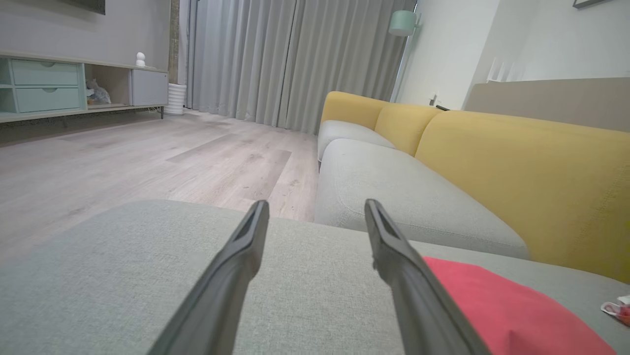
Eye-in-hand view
### Can you tell if pixel (471, 40) is more than 1 m away from the camera?
yes

### Can you tell if pixel (325, 28) is more than 1.3 m away from the camera?
yes

### Can you tell if pixel (172, 164) is more than 2.9 m away from the camera?
no

### Can you tell if pixel (427, 70) is more than 5.3 m away from the camera?
no

### Can you tell if pixel (470, 169) is more than 1.3 m away from the camera?
no

### Can you tell if pixel (100, 149) is more than 0.72 m away from the camera?
yes

### In this image, is pixel (129, 190) over 2.6 m away from the camera?
no

